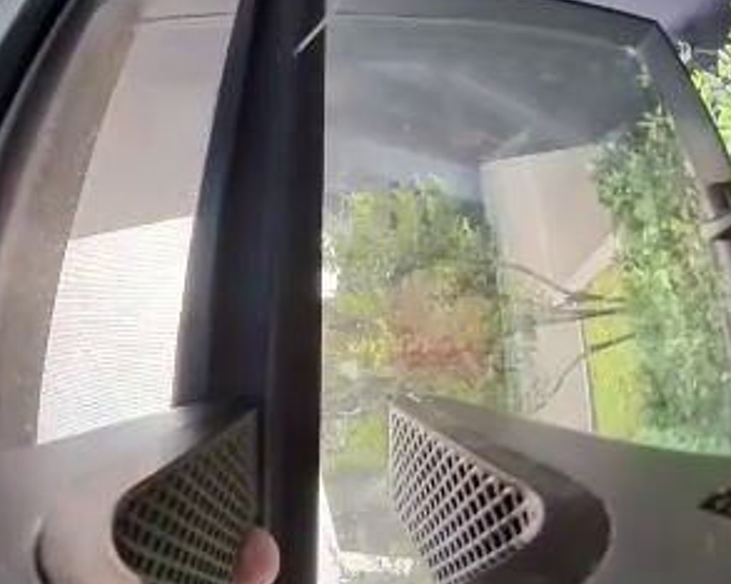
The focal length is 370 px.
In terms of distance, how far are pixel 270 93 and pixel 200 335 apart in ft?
0.289

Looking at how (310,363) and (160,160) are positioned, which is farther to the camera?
(160,160)

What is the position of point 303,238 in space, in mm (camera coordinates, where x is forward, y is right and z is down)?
(119, -20, -17)

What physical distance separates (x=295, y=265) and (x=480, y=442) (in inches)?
2.82

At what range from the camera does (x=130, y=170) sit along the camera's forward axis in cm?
31.6

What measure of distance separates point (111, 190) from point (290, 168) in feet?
0.968

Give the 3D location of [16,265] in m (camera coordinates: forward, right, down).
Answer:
(0.240, -0.286, -0.008)

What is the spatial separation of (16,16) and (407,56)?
1.496 ft

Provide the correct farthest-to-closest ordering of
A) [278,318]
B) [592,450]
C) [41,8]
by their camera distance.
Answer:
[41,8], [278,318], [592,450]

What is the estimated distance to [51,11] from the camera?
25.1cm

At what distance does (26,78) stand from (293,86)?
1.091 ft

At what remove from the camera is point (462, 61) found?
0.398m

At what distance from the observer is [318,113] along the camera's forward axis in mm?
125

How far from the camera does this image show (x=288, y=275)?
0.116 m

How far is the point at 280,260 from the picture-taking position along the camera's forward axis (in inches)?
4.54

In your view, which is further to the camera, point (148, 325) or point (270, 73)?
point (148, 325)

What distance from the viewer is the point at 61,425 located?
264mm

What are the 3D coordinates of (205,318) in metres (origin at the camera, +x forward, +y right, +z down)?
(0.112, -0.049, 0.009)

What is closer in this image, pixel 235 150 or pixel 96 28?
pixel 235 150

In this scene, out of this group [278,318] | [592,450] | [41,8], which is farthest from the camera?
[41,8]

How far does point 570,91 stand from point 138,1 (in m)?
0.570

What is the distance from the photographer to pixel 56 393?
267 millimetres

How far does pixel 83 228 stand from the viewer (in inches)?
11.64
